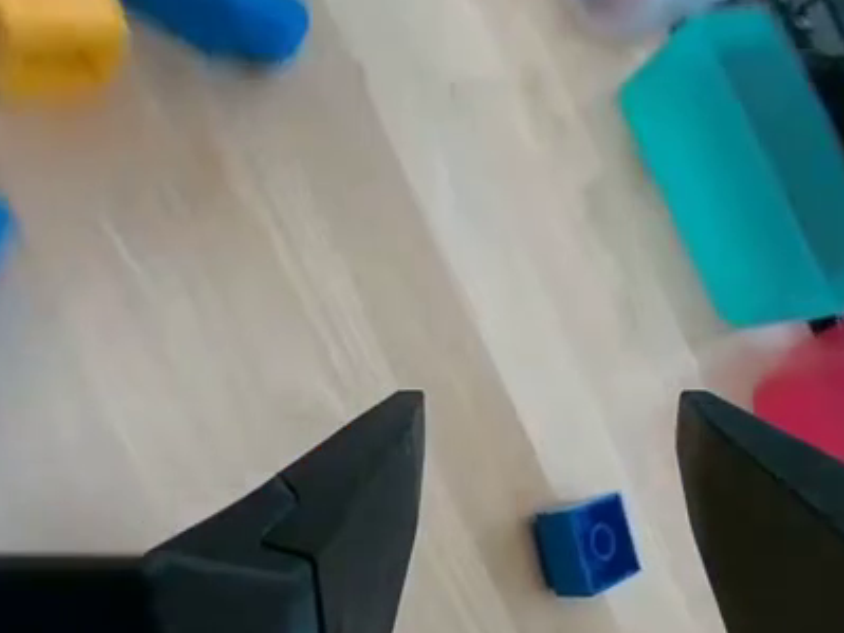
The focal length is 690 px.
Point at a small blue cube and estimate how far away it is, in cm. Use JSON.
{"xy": [582, 547], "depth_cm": 25.4}
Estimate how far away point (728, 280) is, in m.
0.402
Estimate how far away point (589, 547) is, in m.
0.255
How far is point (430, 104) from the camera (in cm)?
30.9
